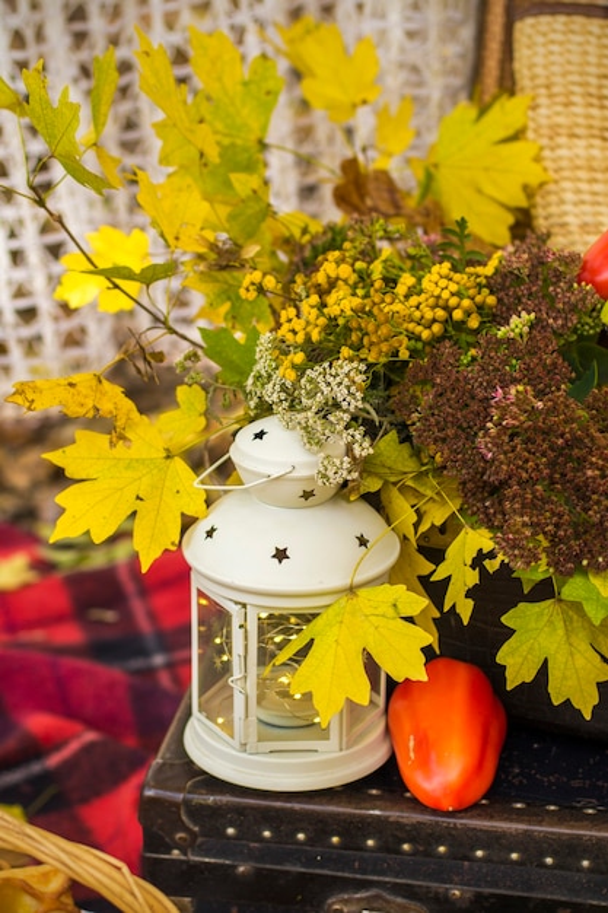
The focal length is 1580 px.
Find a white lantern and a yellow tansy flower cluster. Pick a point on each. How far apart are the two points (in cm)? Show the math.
White lantern: pixel (269, 607), depth ≈ 90.8 cm
Yellow tansy flower cluster: pixel (375, 308), depth ≈ 91.1 cm
Gap across the image ≈ 18.3 cm
Depth gap = 91.1 - 90.8 = 0.3 cm
Total distance = √(gap across the image² + depth gap²) = √(18.3² + 0.3²) = 18.3 cm
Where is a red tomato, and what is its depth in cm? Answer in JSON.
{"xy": [448, 734], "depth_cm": 93.5}
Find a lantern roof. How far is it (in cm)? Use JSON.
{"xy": [289, 547], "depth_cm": 90.4}
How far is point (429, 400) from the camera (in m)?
0.893
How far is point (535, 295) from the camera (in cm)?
92.3
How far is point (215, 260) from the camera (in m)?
0.996
